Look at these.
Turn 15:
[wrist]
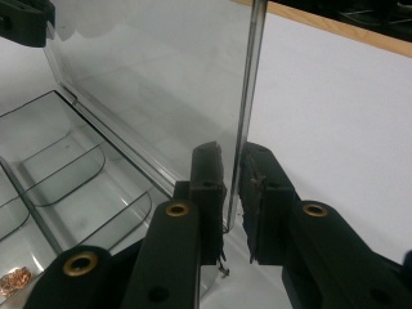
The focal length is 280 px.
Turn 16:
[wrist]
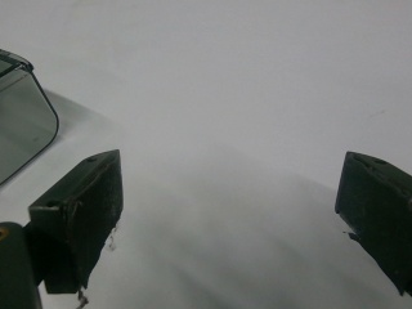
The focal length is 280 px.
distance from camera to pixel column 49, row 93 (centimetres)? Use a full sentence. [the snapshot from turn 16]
Pixel column 49, row 93 is at a depth of 20.5 centimeters.
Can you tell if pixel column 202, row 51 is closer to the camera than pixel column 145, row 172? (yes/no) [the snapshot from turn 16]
No
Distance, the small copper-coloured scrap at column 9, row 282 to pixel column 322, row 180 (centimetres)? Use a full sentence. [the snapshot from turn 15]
Going straight from the small copper-coloured scrap at column 9, row 282 to pixel column 322, row 180 covers 21.1 centimeters.
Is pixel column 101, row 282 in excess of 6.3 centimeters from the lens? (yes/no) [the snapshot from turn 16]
Yes
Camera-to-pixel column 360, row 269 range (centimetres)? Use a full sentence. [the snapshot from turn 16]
The distance from the camera to pixel column 360, row 269 is 11.4 centimeters.
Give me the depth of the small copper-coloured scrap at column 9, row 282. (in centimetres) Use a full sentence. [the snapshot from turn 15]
The small copper-coloured scrap at column 9, row 282 sits 16.1 centimeters from the camera.
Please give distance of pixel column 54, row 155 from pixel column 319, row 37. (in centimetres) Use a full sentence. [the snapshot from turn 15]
Measured in 3D, the distance from pixel column 54, row 155 to pixel column 319, row 37 is 31.8 centimeters.
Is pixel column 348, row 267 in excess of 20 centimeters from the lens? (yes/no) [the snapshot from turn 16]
No
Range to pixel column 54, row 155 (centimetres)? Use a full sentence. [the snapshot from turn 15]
Pixel column 54, row 155 lies at roughly 23.1 centimeters from the camera.
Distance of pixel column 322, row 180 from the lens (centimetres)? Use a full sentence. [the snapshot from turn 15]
Along the camera's viewing axis, pixel column 322, row 180 is 20.1 centimeters out.
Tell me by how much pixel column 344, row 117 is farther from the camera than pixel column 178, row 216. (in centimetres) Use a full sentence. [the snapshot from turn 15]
The front-to-back separation from pixel column 178, row 216 back to pixel column 344, row 117 is 17.6 centimeters.
